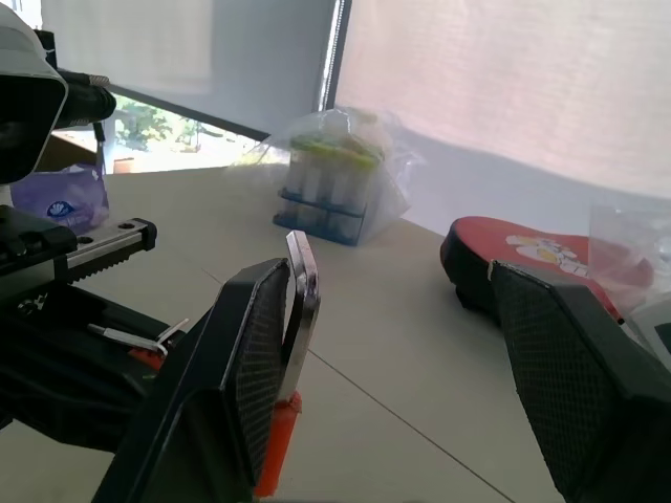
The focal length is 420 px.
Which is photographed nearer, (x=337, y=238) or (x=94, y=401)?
(x=94, y=401)

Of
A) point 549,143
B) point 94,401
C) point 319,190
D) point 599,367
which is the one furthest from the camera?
point 549,143

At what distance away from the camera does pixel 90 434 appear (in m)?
0.10

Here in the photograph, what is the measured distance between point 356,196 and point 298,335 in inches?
18.41

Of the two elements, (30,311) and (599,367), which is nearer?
(599,367)

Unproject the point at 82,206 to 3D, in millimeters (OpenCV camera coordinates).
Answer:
(-270, -49, 448)

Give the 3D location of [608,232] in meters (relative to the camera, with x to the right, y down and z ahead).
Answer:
(0.272, -0.019, 0.400)

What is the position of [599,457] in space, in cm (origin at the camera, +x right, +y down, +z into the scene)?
(4.0, 3.1, 6.1)

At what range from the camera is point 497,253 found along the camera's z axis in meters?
0.42

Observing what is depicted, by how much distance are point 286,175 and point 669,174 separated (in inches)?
22.30

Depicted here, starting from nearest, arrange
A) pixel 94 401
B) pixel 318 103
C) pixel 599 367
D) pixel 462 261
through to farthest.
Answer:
pixel 599 367 < pixel 94 401 < pixel 462 261 < pixel 318 103

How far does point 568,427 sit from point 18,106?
0.507ft

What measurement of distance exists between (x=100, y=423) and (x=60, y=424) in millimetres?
11

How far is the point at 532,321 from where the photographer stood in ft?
0.27

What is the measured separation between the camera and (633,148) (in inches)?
24.67

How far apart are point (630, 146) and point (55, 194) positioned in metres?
0.78

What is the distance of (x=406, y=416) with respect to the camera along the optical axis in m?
0.29

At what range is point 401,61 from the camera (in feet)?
2.61

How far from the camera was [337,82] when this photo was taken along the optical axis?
87.7cm

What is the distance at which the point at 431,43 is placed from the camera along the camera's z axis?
755 mm

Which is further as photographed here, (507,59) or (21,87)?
(507,59)

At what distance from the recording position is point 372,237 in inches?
23.48

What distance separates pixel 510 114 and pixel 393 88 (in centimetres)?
23.1
